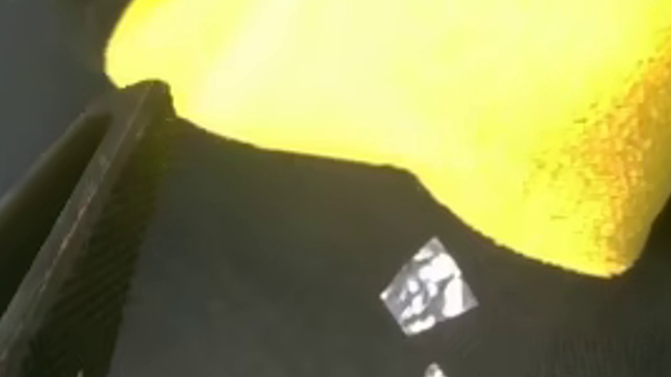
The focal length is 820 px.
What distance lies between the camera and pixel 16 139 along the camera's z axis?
36.4 centimetres

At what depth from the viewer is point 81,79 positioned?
31.8 centimetres

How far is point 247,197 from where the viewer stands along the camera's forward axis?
0.855 feet

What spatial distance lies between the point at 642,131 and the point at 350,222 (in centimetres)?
11.0

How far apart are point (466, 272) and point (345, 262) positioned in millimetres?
42

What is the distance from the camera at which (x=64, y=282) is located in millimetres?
91

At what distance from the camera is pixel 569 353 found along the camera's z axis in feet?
0.62

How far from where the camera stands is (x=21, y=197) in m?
0.10

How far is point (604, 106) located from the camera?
13.2cm

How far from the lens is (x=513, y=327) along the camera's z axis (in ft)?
0.65

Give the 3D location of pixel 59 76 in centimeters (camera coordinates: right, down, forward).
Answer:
(-10.8, -4.4, 32.9)

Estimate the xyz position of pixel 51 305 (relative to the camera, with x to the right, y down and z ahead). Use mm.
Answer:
(-29, 12, 88)

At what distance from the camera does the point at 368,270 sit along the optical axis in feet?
0.75

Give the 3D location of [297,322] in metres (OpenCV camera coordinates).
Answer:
(-0.011, 0.041, 0.254)
